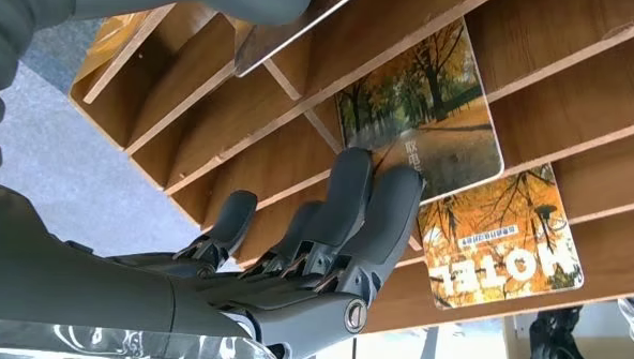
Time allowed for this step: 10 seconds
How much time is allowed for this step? 10 seconds
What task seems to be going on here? A robot hand seems to be handling a picture card at a rack of compartments.
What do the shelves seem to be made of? The shelves seem to be made of wood.
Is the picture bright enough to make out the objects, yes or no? Yes
Which lies at a shorter distance from the camera: the spot at column 612, row 233 or the spot at column 116, row 90? Answer in a sentence. That's the spot at column 612, row 233.
